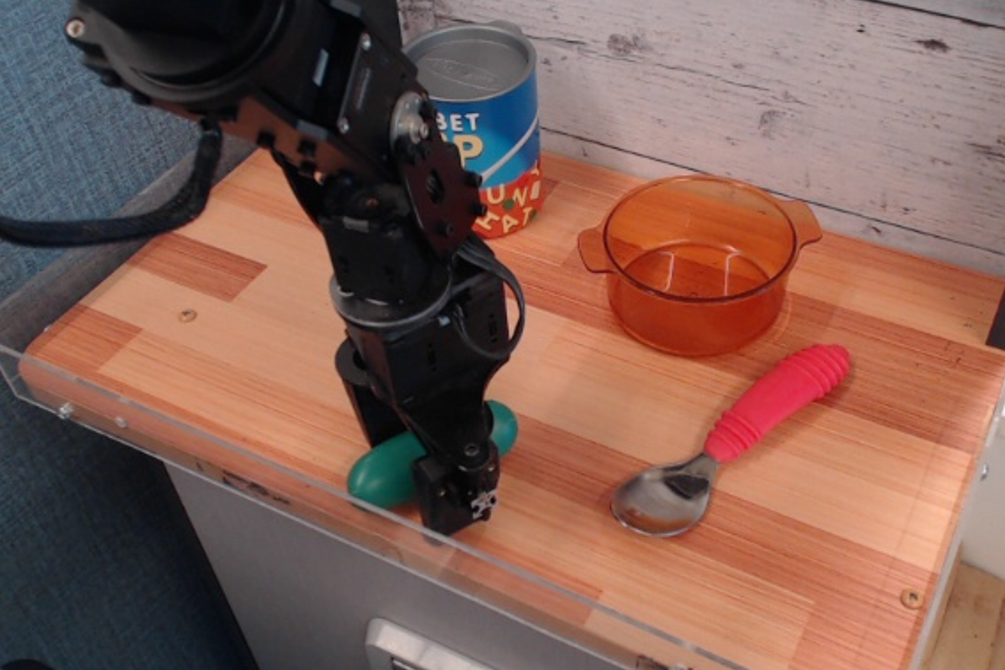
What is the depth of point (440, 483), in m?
0.371
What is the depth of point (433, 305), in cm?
34.5
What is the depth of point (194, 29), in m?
0.219
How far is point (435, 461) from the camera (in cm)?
37.4
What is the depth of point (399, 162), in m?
0.298
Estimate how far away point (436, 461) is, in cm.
37.4
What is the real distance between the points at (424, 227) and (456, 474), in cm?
9.6
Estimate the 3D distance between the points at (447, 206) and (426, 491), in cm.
10.4
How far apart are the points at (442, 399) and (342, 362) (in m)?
0.057
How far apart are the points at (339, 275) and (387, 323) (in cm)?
2.2
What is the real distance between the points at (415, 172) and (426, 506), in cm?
13.4
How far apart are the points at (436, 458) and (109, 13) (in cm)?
19.4
